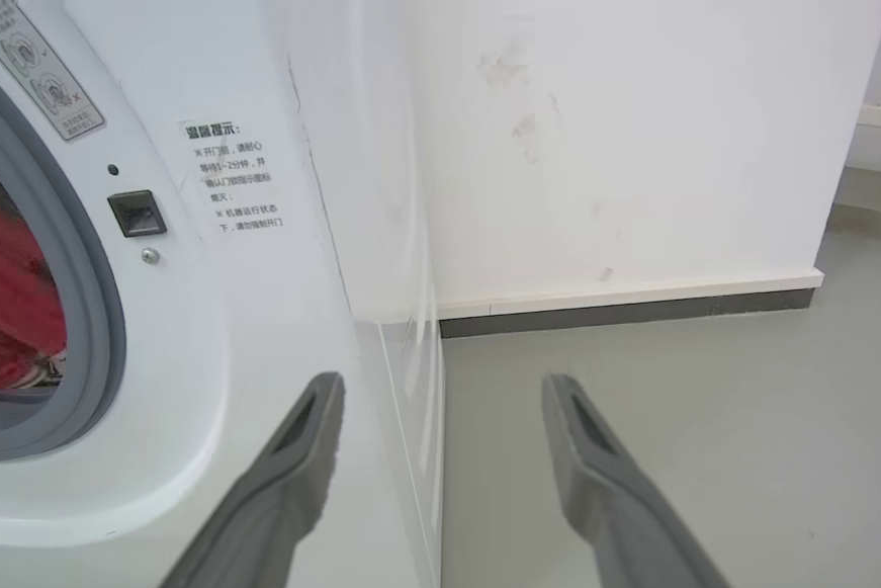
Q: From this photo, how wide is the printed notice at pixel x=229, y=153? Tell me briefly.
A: The printed notice at pixel x=229, y=153 has a width of 0.036 meters.
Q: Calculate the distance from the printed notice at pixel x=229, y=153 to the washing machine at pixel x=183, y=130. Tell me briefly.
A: The printed notice at pixel x=229, y=153 and the washing machine at pixel x=183, y=130 are 0.020 meters apart.
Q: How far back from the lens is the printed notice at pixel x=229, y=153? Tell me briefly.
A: From the lens, the printed notice at pixel x=229, y=153 is about 0.216 meters away.
